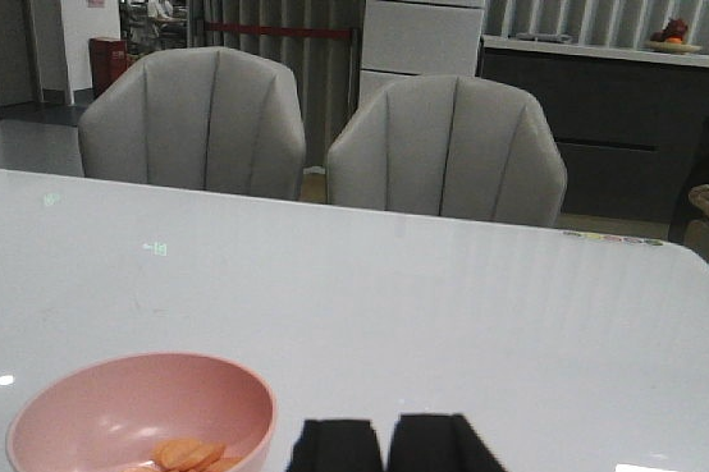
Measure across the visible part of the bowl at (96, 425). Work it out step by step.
Actual span ≈ 12.1 cm
Edge pixels: (7, 449), (266, 449)
Span in pixels = 266 - 7 = 259 px
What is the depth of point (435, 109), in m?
1.321
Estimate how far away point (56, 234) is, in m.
0.731
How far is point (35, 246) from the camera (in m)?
0.697
